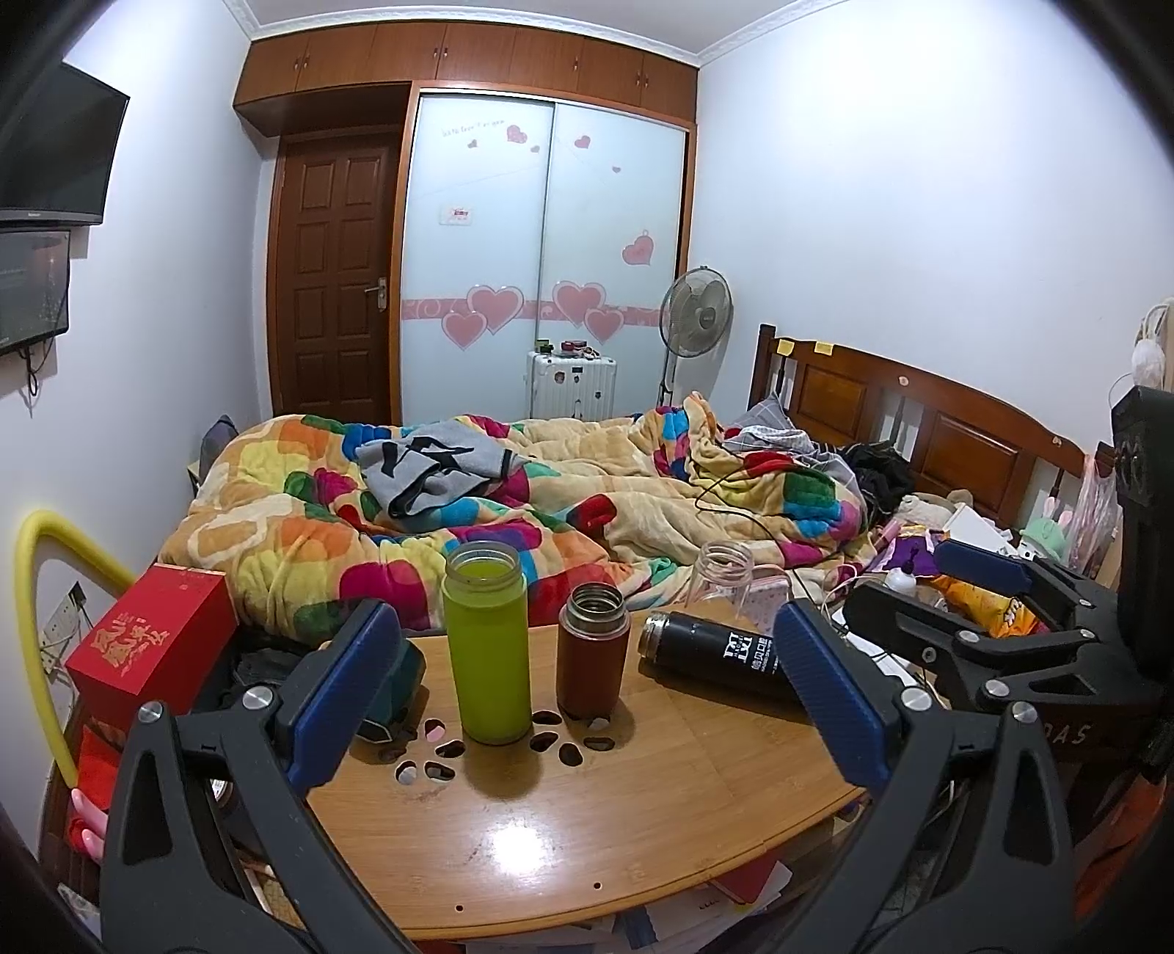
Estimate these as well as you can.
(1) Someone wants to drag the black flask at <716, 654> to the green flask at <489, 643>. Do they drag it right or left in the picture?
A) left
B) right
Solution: A
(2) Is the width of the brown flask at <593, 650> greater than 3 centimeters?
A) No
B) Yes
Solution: B
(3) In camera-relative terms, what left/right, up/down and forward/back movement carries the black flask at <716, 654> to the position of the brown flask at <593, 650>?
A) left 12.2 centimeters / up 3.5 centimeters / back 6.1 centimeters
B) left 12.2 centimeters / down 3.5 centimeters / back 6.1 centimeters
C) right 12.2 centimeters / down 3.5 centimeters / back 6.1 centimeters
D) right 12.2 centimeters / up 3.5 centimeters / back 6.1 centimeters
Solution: A
